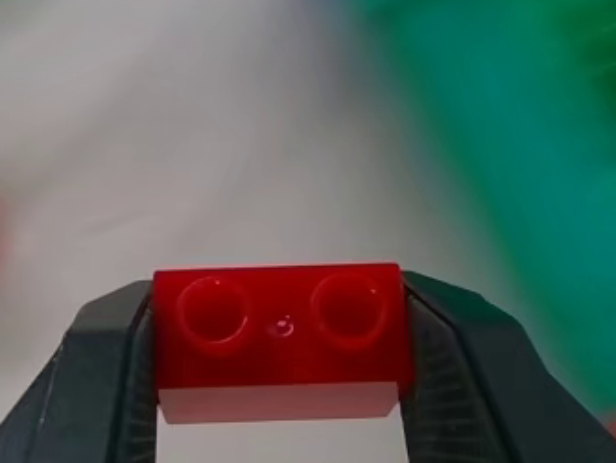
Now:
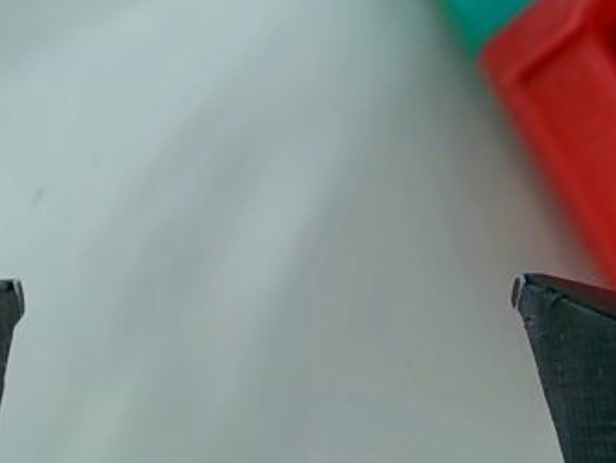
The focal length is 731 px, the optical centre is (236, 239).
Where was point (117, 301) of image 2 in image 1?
out of view
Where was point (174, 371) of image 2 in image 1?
out of view
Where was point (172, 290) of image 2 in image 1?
out of view
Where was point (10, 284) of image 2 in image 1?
on the gripper
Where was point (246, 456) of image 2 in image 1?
out of view
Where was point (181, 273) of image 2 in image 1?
out of view
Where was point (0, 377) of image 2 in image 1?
on the gripper
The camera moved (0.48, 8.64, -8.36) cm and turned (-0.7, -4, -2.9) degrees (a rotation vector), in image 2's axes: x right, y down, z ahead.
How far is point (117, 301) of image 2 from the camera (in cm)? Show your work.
Match in image 1: out of view, so can't triangulate
Estimated depth ≈ 19.2 cm
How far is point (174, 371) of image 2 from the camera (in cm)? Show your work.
Match in image 1: out of view, so can't triangulate
Estimated depth ≈ 18.1 cm
